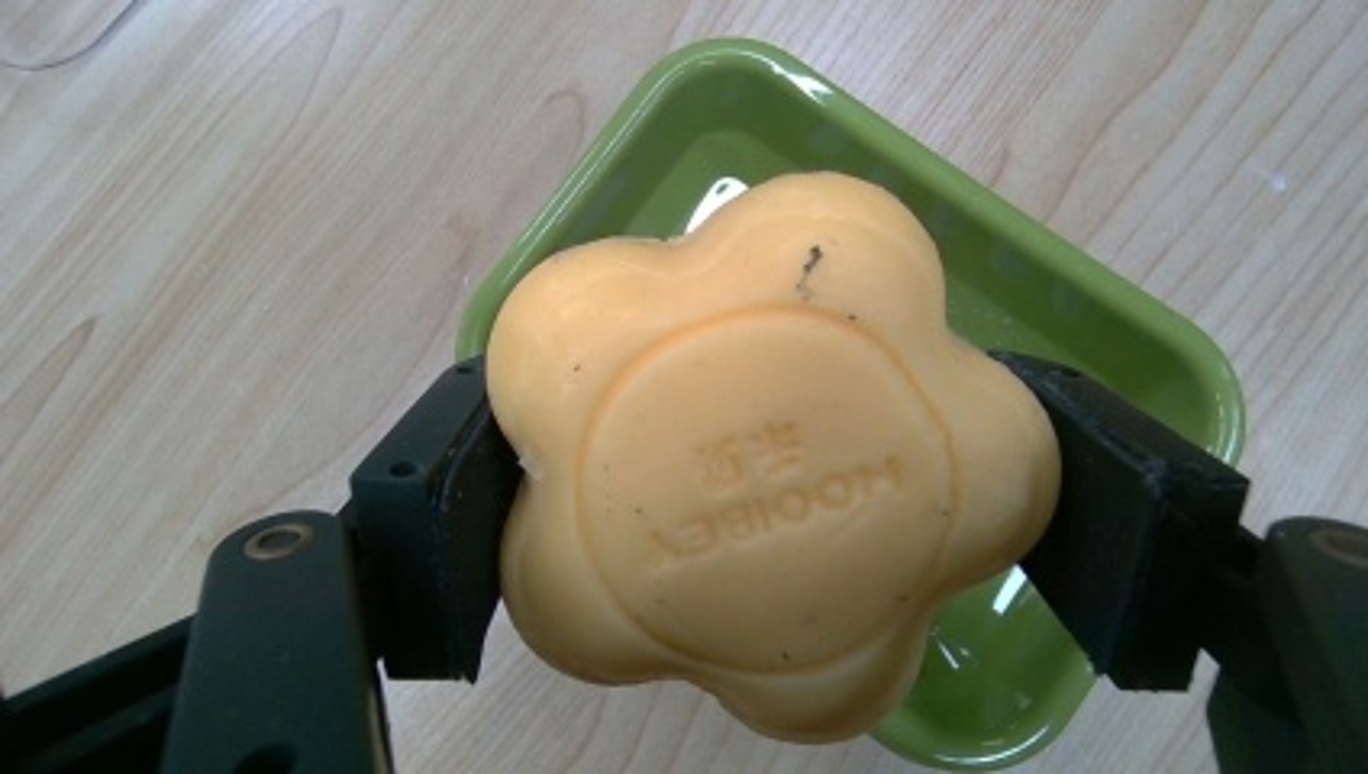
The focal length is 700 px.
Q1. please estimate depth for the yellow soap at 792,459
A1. Approx. 62 millimeters.

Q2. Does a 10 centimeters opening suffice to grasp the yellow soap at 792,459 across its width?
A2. Yes.

